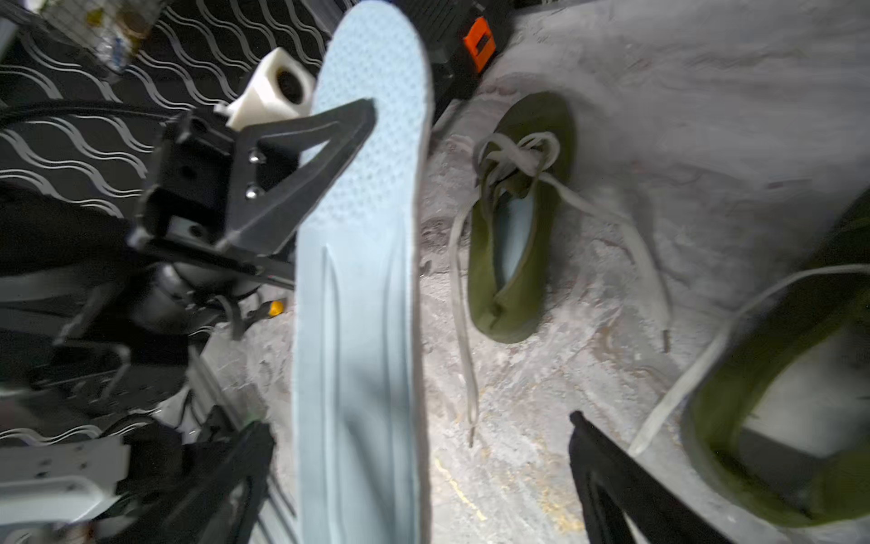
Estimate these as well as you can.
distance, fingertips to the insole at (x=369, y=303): 5 centimetres
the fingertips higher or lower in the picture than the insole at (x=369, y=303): lower
